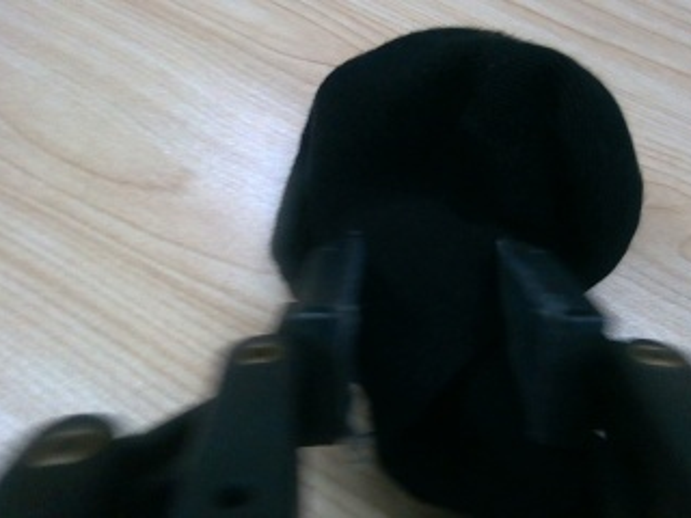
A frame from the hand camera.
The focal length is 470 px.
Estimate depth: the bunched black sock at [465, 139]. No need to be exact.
From the viewpoint of this photo, the bunched black sock at [465, 139] is 4 inches away.

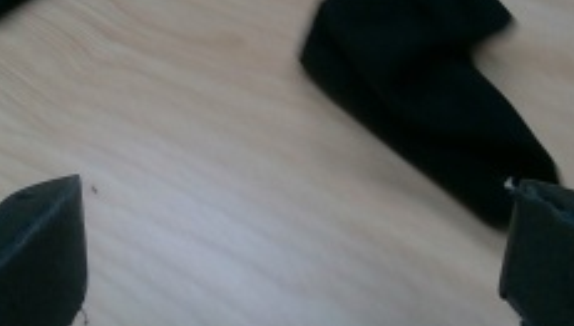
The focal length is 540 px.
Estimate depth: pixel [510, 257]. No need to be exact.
From the viewpoint of this photo, pixel [510, 257] is 4 inches away.

